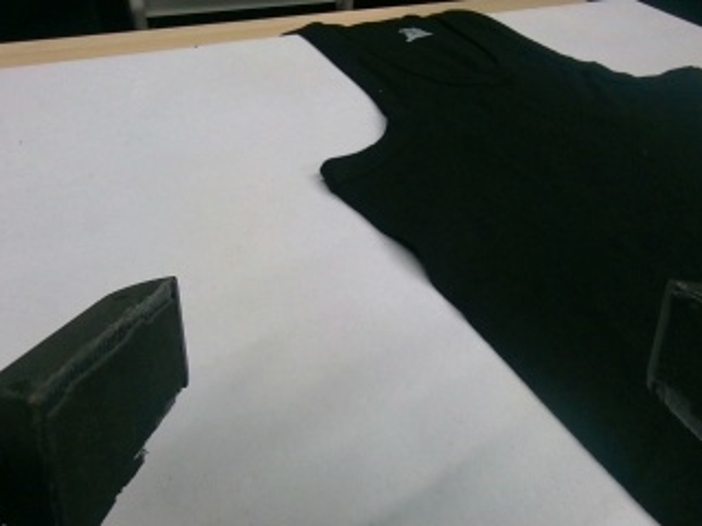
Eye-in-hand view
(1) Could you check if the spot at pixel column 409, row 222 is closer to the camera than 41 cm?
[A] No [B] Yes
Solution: B
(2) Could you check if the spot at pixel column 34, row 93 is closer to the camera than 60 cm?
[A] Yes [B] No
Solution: A
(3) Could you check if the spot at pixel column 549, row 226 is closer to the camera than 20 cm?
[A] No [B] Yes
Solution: A
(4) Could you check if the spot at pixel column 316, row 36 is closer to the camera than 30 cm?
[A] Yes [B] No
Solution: B
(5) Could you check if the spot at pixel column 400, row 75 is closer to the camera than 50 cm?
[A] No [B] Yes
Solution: B
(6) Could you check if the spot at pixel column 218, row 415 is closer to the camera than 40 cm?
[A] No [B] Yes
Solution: B
